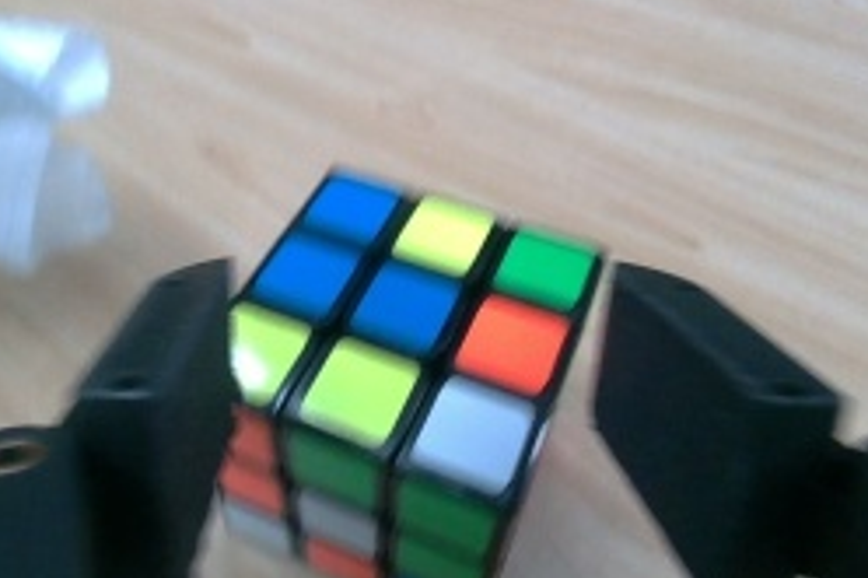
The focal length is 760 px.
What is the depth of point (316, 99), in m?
0.265
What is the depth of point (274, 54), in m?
0.286
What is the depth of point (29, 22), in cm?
30.7
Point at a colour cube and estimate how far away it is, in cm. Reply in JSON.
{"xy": [397, 408], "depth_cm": 11.5}
